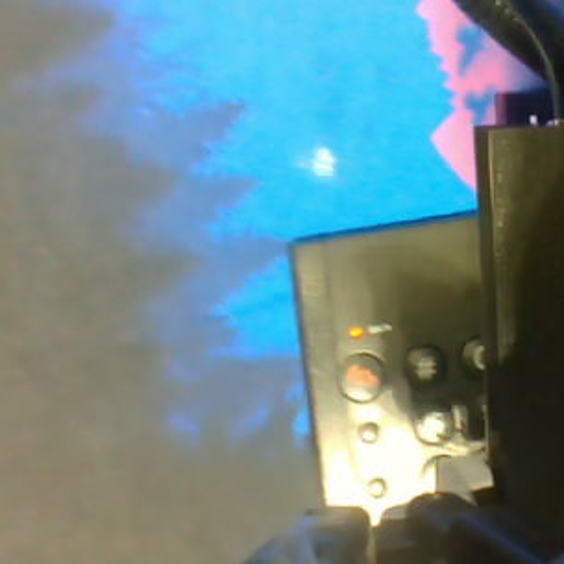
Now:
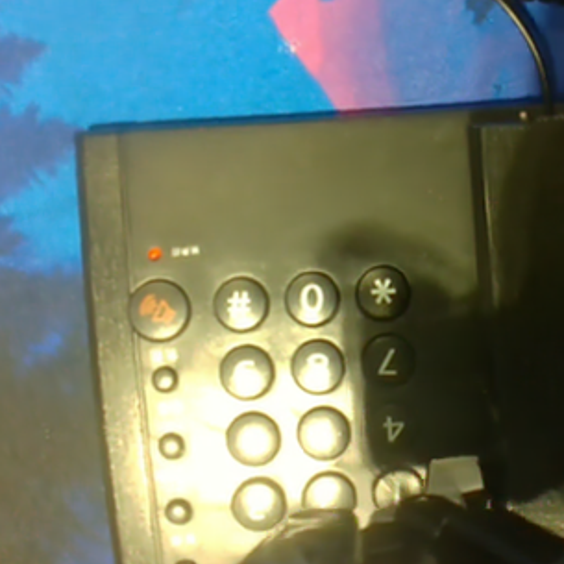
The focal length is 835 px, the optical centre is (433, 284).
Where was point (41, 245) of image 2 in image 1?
[253, 335]
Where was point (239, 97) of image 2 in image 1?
[407, 205]
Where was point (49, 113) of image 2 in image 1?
[261, 232]
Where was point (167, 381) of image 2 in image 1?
[371, 435]
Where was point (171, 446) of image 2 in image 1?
[376, 488]
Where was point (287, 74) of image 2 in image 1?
[448, 185]
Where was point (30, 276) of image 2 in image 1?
[244, 362]
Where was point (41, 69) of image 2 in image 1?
[255, 197]
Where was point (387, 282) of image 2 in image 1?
hidden
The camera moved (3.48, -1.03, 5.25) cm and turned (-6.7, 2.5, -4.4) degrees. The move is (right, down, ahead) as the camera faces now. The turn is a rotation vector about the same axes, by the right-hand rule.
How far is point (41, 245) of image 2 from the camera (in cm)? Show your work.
Match in image 1: (253, 335)
Lens distortion: small
Without the rotation = (253, 335) rotated by (6.7, -2.5, 4.4) degrees = (215, 222)
Disparity in x = 215 - 41 = 174 px
Pixels from centre = 215 - 433 = -218 px
Depth = (focal length · move right - pixels from centre · move ahead) / disparity = (835 · 3.48 - (-218) · 5.25) / 174 = (2905.8 - (-1144.5)) / 174 = 4050.3 / 174 = 23.3 cm
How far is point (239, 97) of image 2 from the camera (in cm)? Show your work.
Match in image 1: (407, 205)
Lens distortion: small
Without the rotation = (407, 205) rotated by (6.7, -2.5, 4.4) degrees = (380, 101)
Disparity in x = 380 - 239 = 141 px
Pixels from centre = 380 - 433 = -53 px
Depth = (focal length · move right - pixels from centre · move ahead) / disparity = (835 · 3.48 - (-53) · 5.25) / 141 = (2905.8 - (-278.25)) / 141 = 3184.05 / 141 = 22.6 cm
